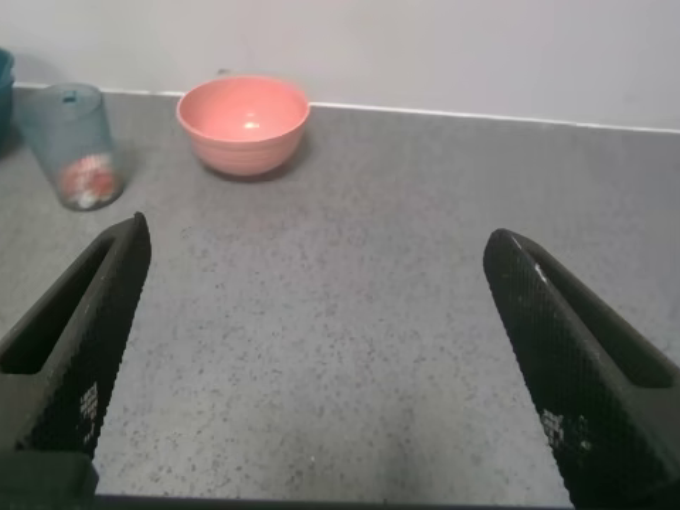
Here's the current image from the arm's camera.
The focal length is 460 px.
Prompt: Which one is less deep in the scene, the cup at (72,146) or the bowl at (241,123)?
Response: The cup

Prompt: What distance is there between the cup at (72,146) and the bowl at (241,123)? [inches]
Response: 8.5 in

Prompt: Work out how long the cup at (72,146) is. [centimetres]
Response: 13.6 cm

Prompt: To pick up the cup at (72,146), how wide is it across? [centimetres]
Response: 7.2 cm

